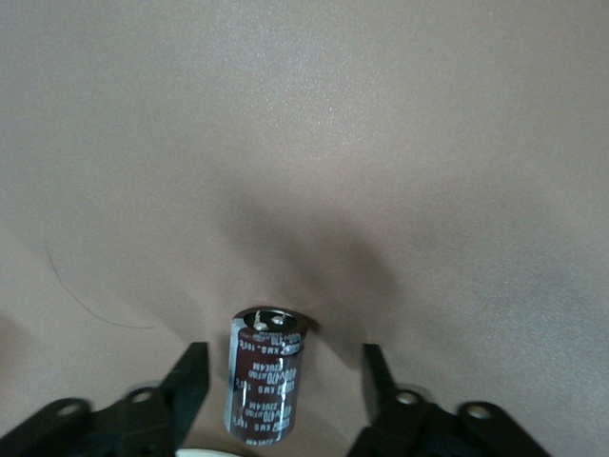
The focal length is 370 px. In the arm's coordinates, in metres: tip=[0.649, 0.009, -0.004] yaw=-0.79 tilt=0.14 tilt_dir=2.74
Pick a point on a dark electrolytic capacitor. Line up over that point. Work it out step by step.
Dark electrolytic capacitor: pixel (267, 335)
Going straight down, the gripper lands at: (284, 372)
Error right in the image ≈ 0.000 m
Error up in the image ≈ 0.027 m
Image right, in the arm's axes = (cos(yaw), sin(yaw)) = (cos(-0.79), sin(-0.79)) = (0.704, -0.710)
Image up, in the arm's axes = (-sin(yaw), cos(yaw)) = (0.710, 0.704)
Move = error right × image right + error up × image up = 0.000 × (0.704, -0.710) + 0.027 × (0.710, 0.704) = (0.019, 0.019) m
New position = tip + move = (0.649, 0.009) + (0.019, 0.019) = (0.668, 0.028) m
Distance to move = √(0.019² + 0.019²) = 0.027 m
Lined up before the move (within 0.02 m)? 0.027 ≥ 0.02, so no
